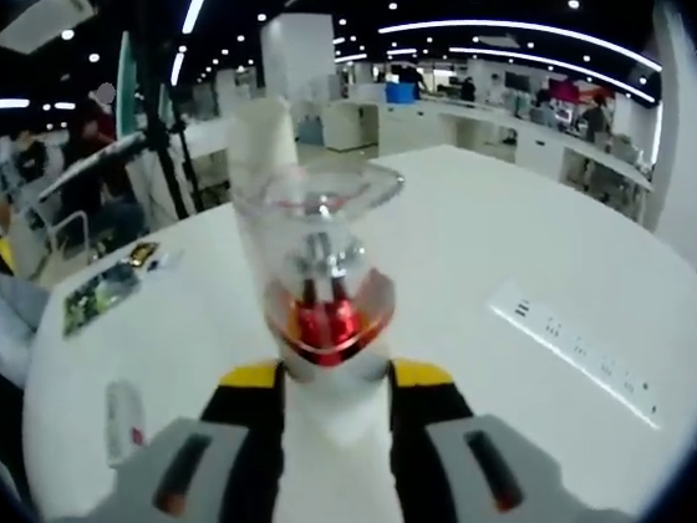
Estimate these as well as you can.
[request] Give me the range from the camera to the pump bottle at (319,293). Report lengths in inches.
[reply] Its depth is about 2.8 in.
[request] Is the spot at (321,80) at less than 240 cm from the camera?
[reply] No.
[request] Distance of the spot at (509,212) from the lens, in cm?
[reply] Estimated at 39.2 cm.
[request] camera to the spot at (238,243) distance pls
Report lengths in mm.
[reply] 348 mm.
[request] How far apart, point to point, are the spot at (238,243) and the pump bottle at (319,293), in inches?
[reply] Best guess: 12.5 in.
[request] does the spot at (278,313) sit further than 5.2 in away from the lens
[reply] No.
